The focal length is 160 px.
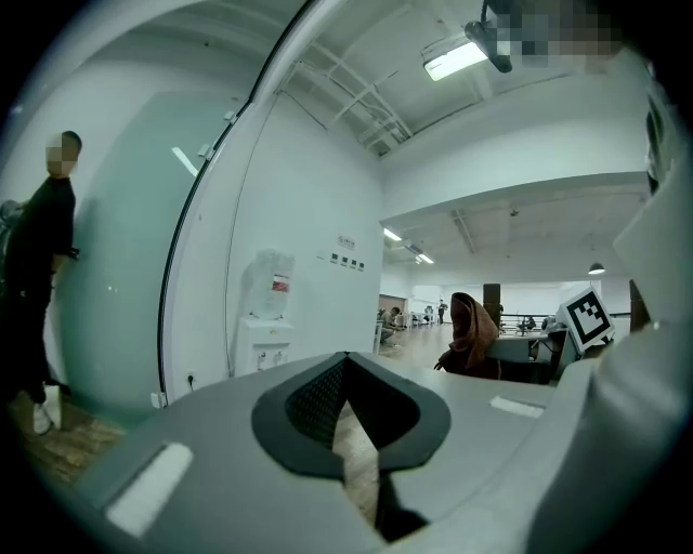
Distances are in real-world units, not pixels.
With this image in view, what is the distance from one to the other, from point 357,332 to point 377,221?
1.385 m

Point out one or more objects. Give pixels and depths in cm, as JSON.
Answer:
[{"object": "cloth", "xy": [473, 333], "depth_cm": 15.9}, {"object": "dispenser", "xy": [266, 326], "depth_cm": 86.4}]

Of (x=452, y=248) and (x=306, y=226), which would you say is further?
(x=452, y=248)

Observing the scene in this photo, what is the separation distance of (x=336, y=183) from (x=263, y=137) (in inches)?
32.20

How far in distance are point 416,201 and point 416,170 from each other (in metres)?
0.470

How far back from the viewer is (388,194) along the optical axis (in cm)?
202.3

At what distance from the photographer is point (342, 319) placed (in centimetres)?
160.7

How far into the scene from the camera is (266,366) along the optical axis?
87.1cm

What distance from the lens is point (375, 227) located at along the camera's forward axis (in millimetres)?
1974

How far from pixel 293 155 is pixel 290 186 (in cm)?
33.9

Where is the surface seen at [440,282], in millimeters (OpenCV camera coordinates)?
(3051, 266, 4762)

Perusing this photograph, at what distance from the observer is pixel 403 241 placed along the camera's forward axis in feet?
13.951

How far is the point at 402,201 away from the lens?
1.829m

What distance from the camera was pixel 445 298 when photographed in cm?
500.5

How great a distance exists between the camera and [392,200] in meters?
1.950

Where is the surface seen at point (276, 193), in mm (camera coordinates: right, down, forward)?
(-541, -654, 1175)

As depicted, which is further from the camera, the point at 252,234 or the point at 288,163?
the point at 288,163
